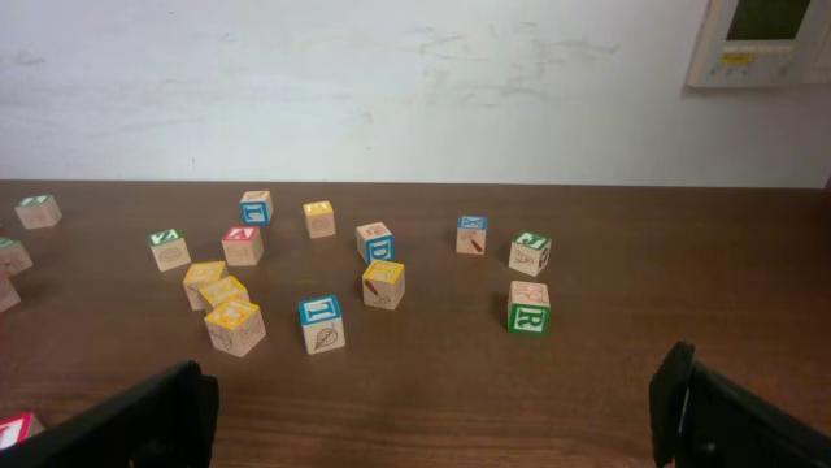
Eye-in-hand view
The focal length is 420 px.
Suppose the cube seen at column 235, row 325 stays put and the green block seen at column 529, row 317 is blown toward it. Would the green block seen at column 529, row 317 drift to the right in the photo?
No.
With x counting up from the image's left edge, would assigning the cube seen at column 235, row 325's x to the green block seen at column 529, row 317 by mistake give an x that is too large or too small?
Too small.
